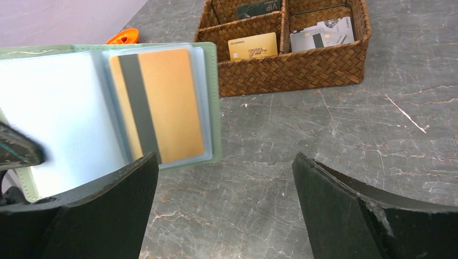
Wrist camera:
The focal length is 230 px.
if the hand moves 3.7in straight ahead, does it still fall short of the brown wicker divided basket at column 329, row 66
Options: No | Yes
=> Yes
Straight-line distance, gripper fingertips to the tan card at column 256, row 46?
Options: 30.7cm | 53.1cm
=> 30.7cm
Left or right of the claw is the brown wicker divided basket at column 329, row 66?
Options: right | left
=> right
